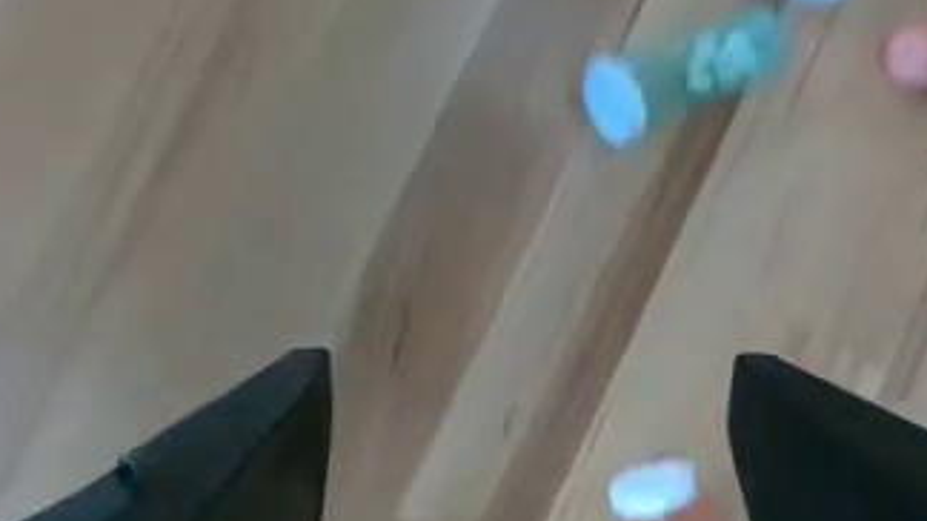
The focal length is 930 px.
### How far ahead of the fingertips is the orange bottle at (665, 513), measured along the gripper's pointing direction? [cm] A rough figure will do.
About 15 centimetres.

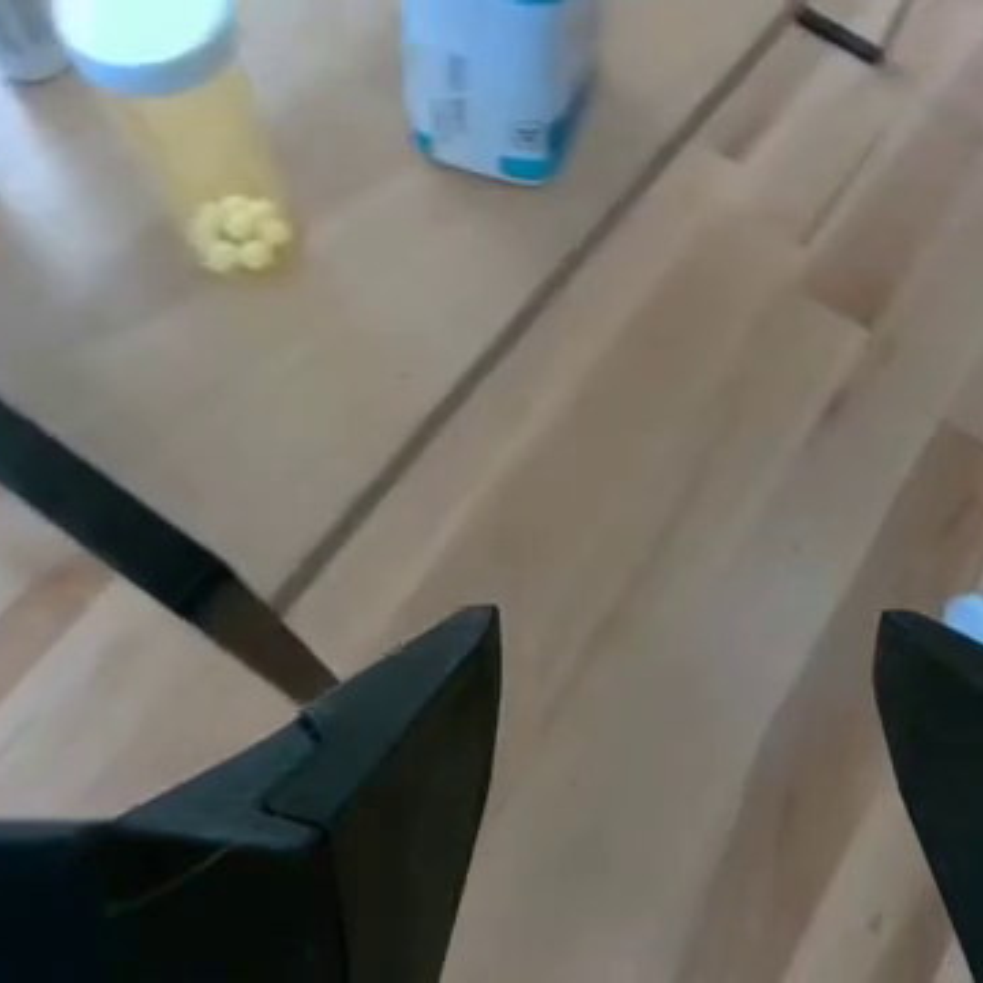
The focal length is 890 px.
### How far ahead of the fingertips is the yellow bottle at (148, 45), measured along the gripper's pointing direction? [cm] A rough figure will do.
About 6 centimetres.

